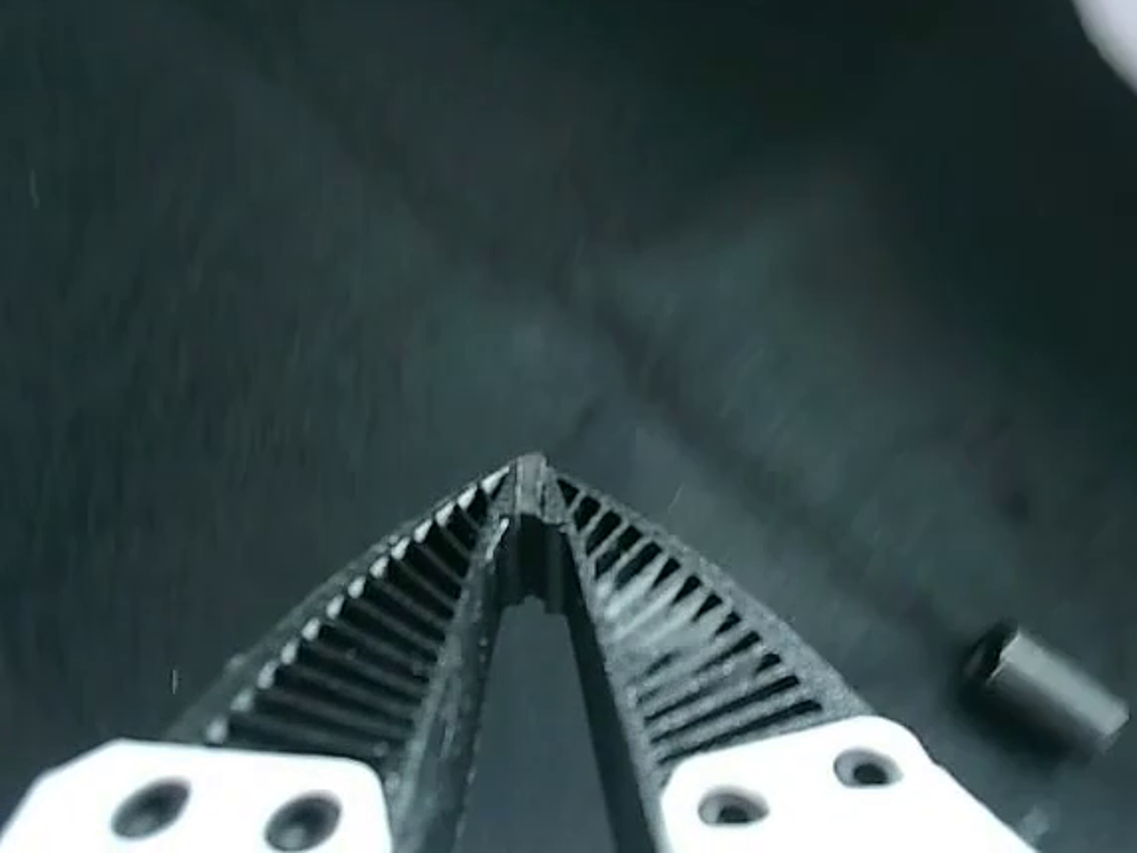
**Does the sleeve measure less than 0.048 metres from side to side?
a: Yes b: No**
a

**What's the depth of the sleeve in this frame?
a: 0.106 metres b: 0.051 metres c: 0.024 metres d: 0.222 metres**
d

